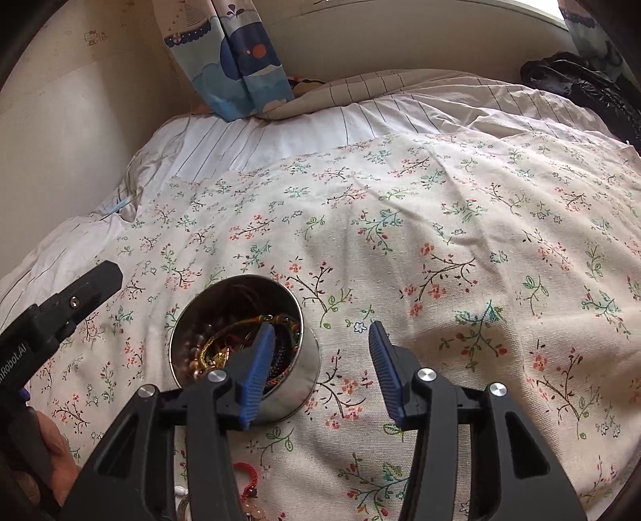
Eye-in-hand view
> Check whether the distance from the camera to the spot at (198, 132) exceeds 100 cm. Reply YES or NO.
NO
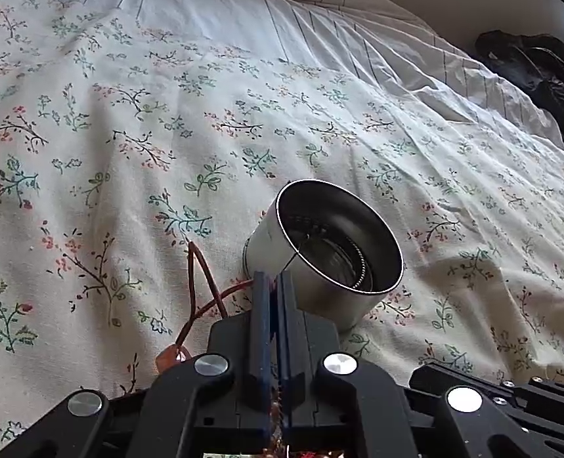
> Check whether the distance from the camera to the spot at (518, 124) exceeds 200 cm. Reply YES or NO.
NO
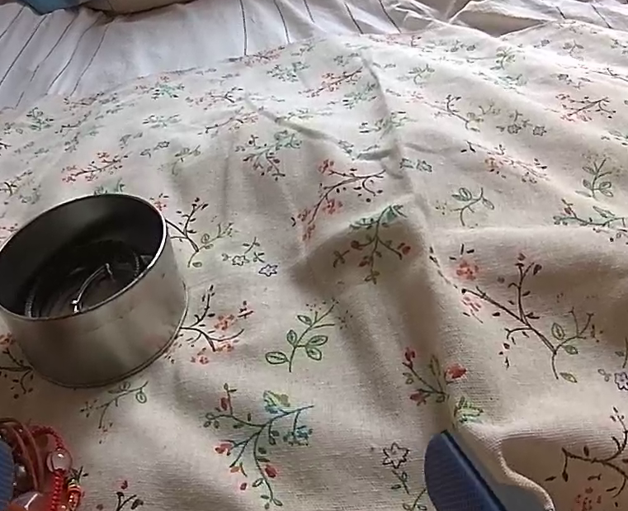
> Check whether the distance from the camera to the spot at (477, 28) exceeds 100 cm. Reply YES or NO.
NO
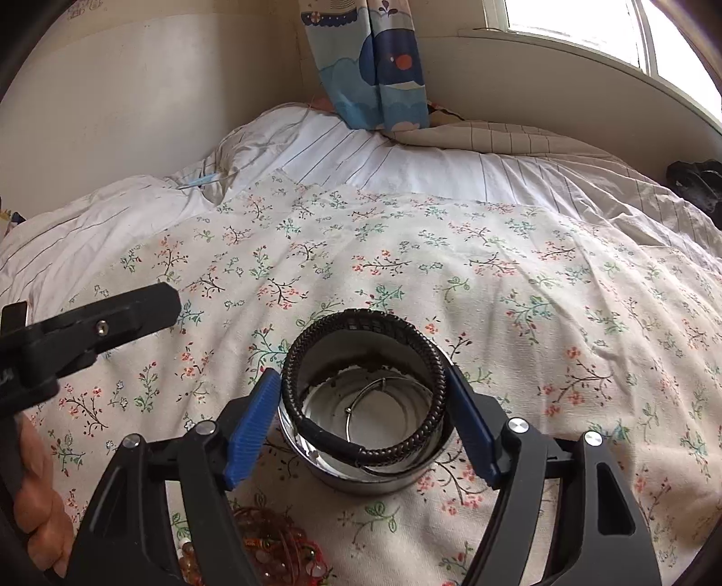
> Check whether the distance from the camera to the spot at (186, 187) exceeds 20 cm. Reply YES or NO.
YES
